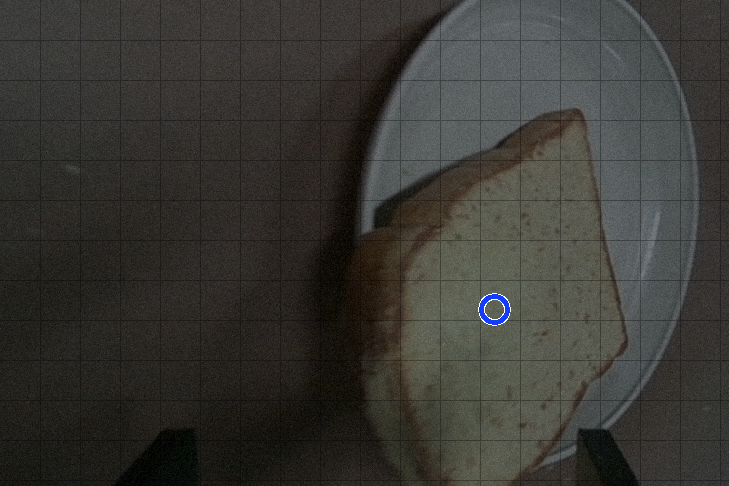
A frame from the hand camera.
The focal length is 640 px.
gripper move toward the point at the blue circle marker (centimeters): right: 3.3; up: 1.8; forward: 6.3
